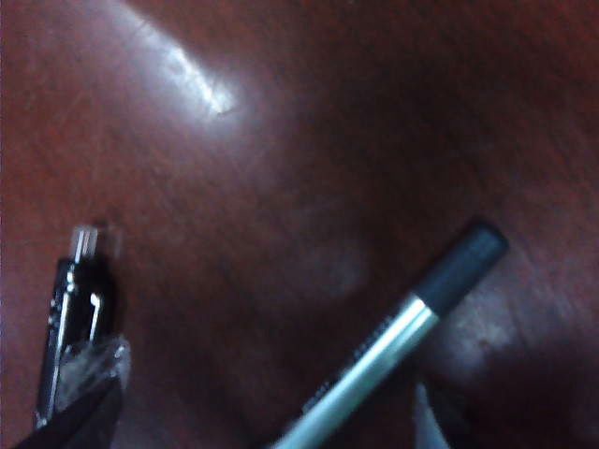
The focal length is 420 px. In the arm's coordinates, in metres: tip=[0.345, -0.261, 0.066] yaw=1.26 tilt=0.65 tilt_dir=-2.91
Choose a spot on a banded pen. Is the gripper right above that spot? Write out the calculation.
Banded pen: pixel (393, 346)
Spot straight below the gripper: (294, 374)
Offset right in the picture ~ 0.026 m
Offset up in the picture ~ 0.011 m
Picture right, in the arm's axes = (cos(yaw), sin(yaw)) = (cos(1.26), sin(1.26)) = (0.306, 0.952)
Picture up, in the arm's axes = (-sin(yaw), cos(yaw)) = (-0.952, 0.306)
Move = offset right * picture right + offset up * picture up = 0.026 * (0.306, 0.952) + 0.011 * (-0.952, 0.306) = (-0.003, 0.028) m
New position = tip + move = (0.345, -0.261) + (-0.003, 0.028) = (0.342, -0.233) m
Length of the move = sqrt((-0.003)**2 + 0.028**2) = 0.028 m
Lined up (within 0.02 m)? 0.028 >= 0.02, so no
